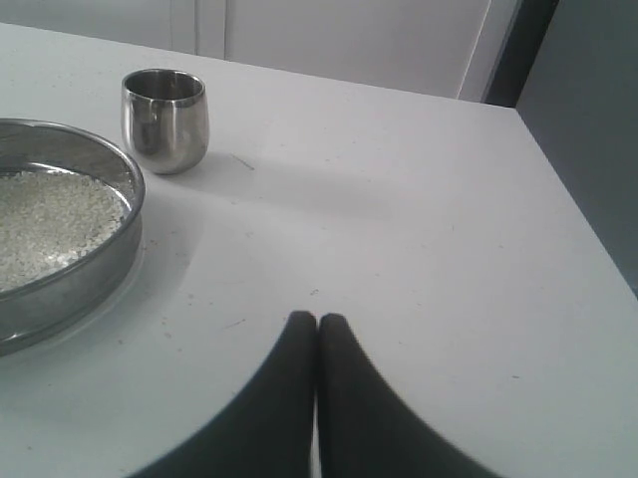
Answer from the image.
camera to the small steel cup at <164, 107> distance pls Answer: 0.427 m
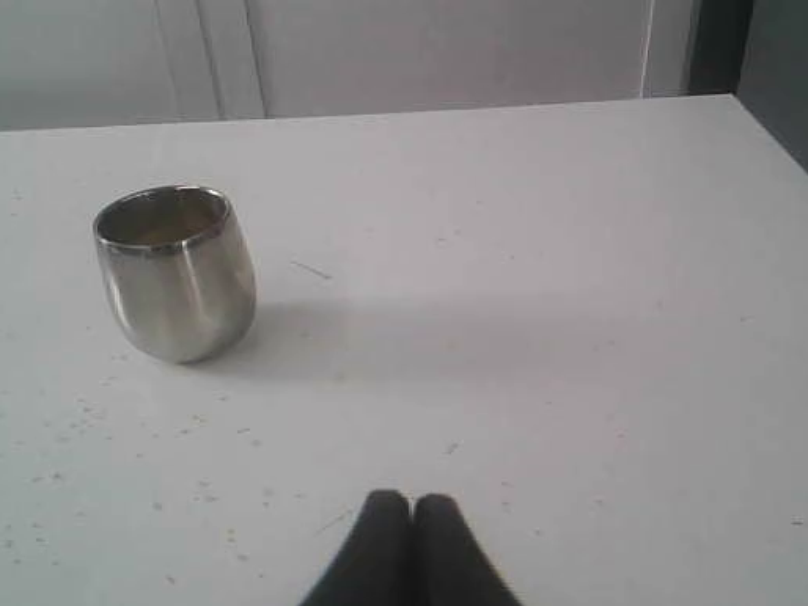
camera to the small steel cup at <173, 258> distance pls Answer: 0.370 m
